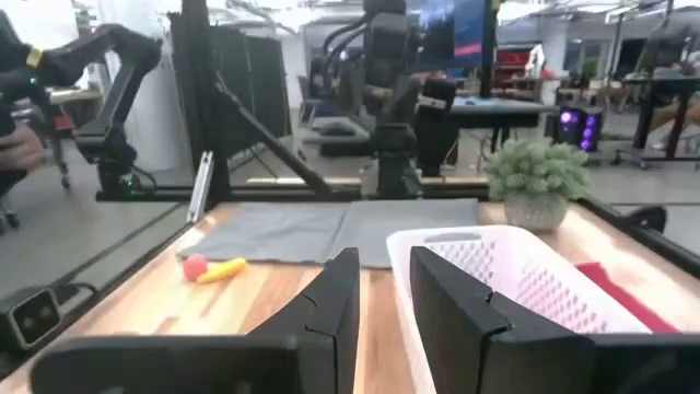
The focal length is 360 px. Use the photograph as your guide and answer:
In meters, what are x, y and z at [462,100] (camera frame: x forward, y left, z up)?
(1.218, -0.382, 0.340)

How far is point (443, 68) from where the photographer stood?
1117mm

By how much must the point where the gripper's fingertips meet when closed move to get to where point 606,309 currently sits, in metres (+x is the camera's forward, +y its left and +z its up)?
(0.146, -0.175, -0.061)

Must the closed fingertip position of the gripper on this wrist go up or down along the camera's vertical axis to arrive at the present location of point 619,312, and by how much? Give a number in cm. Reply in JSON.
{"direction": "down", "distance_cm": 6.0}

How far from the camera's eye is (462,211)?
62.3cm

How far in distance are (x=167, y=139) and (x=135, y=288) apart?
3510 mm

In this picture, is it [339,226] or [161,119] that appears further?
[161,119]

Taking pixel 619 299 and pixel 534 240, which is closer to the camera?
pixel 534 240

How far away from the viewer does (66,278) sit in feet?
6.545

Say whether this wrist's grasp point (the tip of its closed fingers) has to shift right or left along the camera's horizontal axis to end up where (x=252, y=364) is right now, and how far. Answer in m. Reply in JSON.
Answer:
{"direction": "left", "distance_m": 0.020}

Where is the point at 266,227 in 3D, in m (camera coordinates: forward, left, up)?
(0.605, 0.144, -0.047)

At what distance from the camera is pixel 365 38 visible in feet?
1.405

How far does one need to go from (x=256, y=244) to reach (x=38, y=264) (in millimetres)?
2434

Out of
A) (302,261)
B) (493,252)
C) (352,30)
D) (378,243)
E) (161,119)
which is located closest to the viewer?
(493,252)

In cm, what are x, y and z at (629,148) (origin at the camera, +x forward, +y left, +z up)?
(404.6, -320.5, 58.5)

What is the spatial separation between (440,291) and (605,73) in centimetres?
547.5

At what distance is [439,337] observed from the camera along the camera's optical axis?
8.1 cm

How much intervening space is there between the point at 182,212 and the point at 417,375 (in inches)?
22.33

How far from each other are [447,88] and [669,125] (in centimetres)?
492.6

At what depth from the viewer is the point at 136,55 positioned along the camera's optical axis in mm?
719

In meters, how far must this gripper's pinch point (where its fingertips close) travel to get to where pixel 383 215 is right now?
0.525

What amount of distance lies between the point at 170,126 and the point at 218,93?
3.247 m

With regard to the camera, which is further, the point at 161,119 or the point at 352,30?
the point at 161,119

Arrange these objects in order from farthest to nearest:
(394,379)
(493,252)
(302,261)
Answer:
(302,261) → (493,252) → (394,379)

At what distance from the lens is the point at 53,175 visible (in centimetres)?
356.8

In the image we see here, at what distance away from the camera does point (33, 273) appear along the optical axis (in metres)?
2.073

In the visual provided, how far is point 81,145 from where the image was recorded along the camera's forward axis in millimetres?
714
